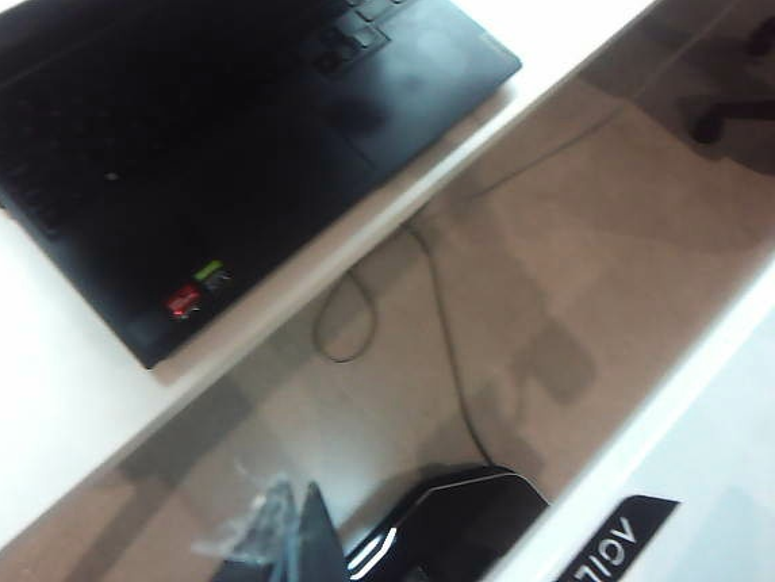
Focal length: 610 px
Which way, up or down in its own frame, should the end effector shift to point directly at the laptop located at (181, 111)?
down
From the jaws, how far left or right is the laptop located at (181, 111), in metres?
0.111 metres left
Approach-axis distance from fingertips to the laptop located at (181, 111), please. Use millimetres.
349 millimetres
